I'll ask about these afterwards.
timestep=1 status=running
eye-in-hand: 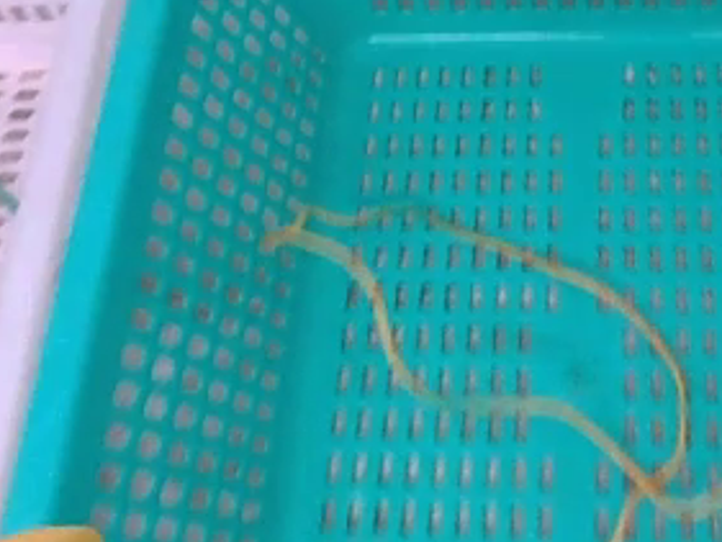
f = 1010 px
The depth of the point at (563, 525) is 323 mm.
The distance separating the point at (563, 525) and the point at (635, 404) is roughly 46 mm.
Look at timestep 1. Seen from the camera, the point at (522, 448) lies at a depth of 334 mm.
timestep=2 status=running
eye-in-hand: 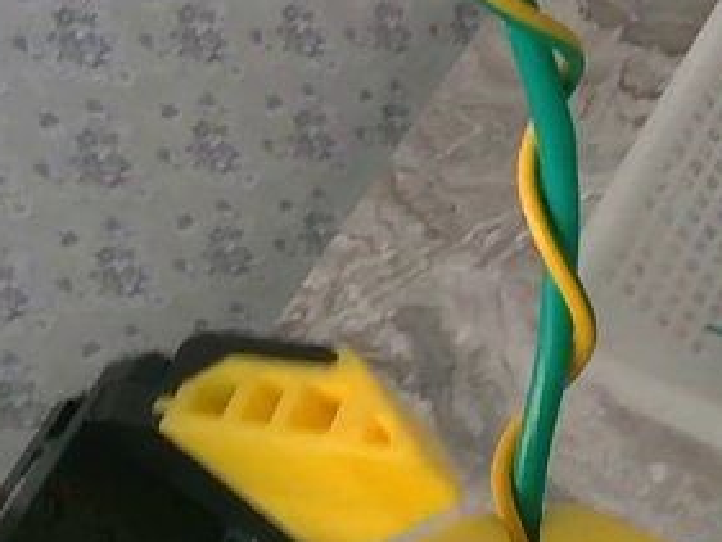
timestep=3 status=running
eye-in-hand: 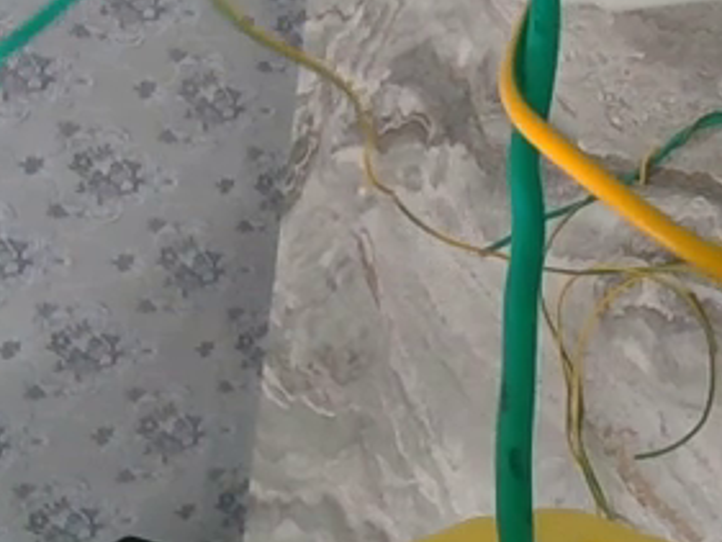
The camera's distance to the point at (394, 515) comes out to 548 mm.
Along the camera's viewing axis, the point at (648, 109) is 404 mm out.
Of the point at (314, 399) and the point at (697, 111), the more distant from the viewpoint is the point at (314, 399).
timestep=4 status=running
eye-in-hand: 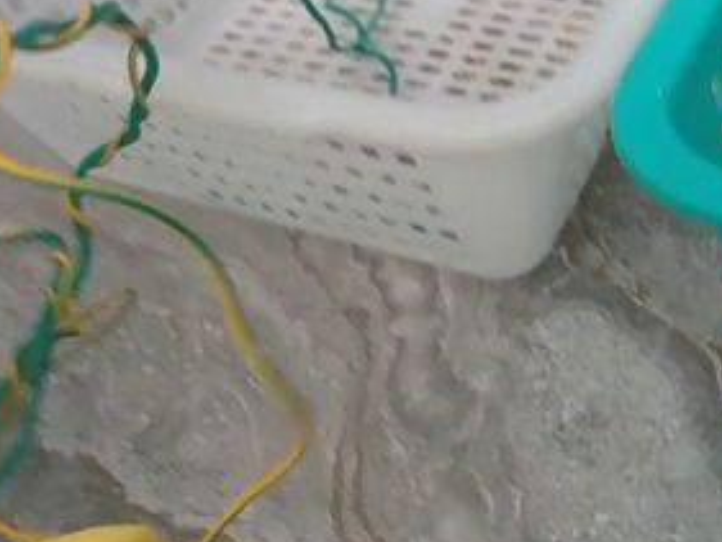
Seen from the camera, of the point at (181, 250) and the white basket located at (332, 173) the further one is the point at (181, 250).
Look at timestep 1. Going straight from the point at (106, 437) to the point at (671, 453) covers 173 mm.
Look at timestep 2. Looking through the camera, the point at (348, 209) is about 883 mm away.
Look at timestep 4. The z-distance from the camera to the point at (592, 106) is 216 mm.
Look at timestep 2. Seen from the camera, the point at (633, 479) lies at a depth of 513 mm.
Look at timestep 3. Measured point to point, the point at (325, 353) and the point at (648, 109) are 281 mm apart.
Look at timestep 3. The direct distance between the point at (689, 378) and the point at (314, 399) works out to 292 mm.
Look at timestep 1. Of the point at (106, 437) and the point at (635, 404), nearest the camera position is the point at (106, 437).
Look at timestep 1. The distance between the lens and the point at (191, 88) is 316 mm.
